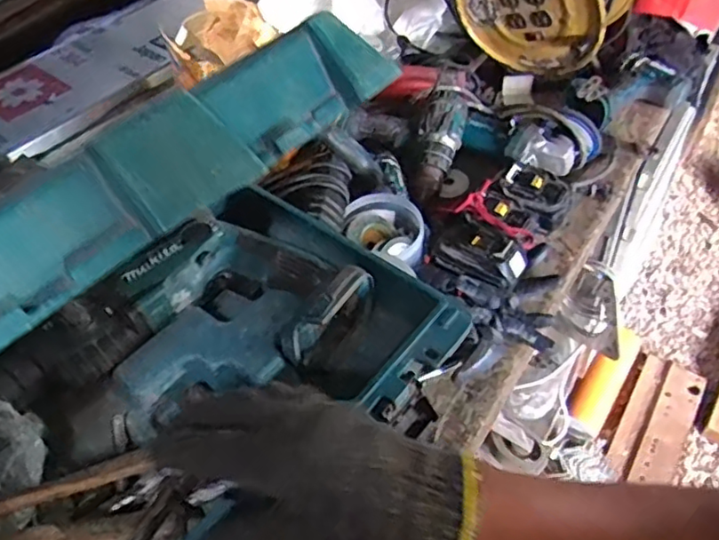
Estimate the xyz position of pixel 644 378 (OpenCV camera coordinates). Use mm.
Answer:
(762, 289, 1651)

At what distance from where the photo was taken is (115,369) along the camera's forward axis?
1.625 feet

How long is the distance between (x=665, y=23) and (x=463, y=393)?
0.796 meters

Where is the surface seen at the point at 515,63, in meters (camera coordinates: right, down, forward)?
(0.270, -0.356, 1.030)

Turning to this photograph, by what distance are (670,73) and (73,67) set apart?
111.6cm

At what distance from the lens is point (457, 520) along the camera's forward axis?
0.321m

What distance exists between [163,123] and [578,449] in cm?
140.3

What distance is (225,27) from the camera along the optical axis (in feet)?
3.291

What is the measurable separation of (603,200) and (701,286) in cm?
116.1

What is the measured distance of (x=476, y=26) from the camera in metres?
1.011

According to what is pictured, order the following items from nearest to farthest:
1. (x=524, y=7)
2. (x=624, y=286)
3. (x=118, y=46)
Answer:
(x=524, y=7) < (x=118, y=46) < (x=624, y=286)

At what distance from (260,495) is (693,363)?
164.7cm

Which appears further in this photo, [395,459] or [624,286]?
[624,286]

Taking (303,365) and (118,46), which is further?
(118,46)

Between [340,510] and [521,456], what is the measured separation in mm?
1096

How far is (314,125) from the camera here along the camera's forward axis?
1.156 ft

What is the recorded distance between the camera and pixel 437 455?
35.0cm

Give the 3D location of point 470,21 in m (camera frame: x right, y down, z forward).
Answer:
(0.189, -0.423, 1.012)

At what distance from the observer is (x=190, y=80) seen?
2.913 ft

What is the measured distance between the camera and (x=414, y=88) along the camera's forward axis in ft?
3.386

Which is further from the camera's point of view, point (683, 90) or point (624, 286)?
point (624, 286)

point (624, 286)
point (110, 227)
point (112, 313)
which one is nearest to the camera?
point (110, 227)

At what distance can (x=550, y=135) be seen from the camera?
0.896 meters
